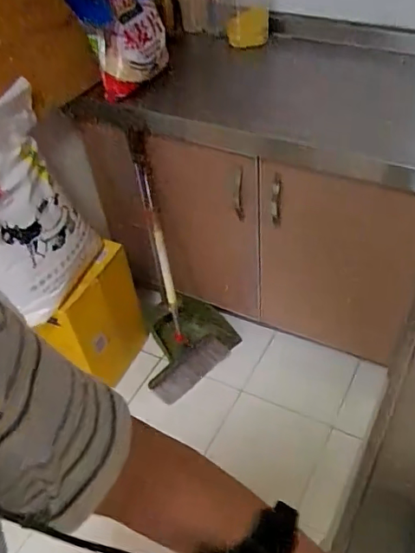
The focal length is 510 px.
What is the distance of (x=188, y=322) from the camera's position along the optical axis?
1.753 m

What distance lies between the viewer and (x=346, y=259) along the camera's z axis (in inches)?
53.89

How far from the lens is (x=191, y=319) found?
5.825 feet

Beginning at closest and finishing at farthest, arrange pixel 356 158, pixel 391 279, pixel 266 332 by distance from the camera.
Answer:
1. pixel 356 158
2. pixel 391 279
3. pixel 266 332

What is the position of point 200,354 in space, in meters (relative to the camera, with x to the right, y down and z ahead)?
(-0.022, 0.258, 1.687)

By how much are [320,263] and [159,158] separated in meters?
0.524

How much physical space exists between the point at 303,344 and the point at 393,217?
0.629 metres

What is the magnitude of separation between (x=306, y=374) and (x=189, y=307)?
475 millimetres

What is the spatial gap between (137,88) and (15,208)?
44.5cm

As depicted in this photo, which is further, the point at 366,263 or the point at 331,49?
the point at 331,49

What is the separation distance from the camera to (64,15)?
136.8 centimetres

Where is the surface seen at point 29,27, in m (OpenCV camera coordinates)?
(-0.438, -0.613, 1.342)

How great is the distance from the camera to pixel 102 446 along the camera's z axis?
0.338 metres

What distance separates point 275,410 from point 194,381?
28.5cm

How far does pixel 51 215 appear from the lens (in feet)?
4.208

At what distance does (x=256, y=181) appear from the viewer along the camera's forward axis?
1.323 metres

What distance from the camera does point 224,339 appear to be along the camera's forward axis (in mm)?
1732

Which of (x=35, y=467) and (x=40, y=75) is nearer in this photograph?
(x=35, y=467)

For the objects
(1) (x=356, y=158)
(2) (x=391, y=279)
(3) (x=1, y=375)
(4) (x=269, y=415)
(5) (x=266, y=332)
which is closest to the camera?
(3) (x=1, y=375)

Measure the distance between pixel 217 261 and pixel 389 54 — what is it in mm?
794

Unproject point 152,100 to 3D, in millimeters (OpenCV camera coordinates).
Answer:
(-138, -450, 1366)

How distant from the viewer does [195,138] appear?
1.338 m
